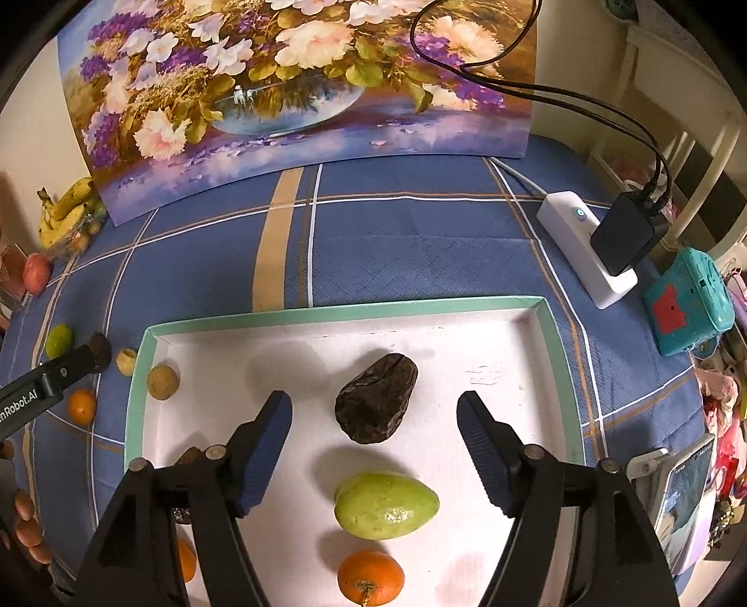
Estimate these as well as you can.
Question: In a photo editor, should I drag the yellowish fruit seen at x=163, y=382 right or left to bring it horizontally closer to the dark avocado?
Options: right | left
Answer: right

Question: If a person looks straight into the lens, is the dark avocado on their right side relative to the yellowish fruit seen at x=163, y=382?
Options: yes | no
Answer: no

